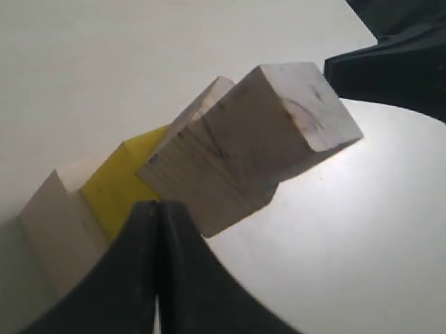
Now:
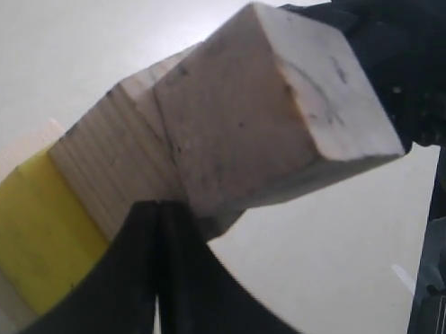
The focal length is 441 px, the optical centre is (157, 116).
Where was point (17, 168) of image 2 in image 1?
[123, 143]
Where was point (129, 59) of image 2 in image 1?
hidden
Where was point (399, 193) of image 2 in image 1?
out of view
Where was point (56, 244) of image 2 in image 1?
[141, 198]
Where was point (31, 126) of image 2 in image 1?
hidden
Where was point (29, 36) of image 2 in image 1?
[131, 83]
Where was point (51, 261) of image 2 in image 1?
hidden
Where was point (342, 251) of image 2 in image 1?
[400, 314]
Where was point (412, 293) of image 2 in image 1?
out of view
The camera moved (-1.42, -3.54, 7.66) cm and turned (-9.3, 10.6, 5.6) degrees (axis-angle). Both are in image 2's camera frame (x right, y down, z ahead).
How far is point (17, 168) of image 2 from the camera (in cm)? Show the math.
In image 1: (123, 143)
Lens distortion: small
Without the rotation = (123, 143) rotated by (9.3, -10.6, -5.6) degrees = (38, 78)
Shift in y = 78 − 168 = -90 px
Pixels from centre = 78 − 116 = -38 px
Depth = (focal length × move down − pixels from centre × move ahead) / shift = (441 × (-3.54) − (-38) × 7.66) / (-90) = (-1561.14 − (-291.08)) / (-90) = -1270.06 / (-90) = 14.1 cm
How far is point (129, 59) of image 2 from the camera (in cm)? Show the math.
In image 1: hidden, so can't triangulate
Depth ≈ 40.8 cm
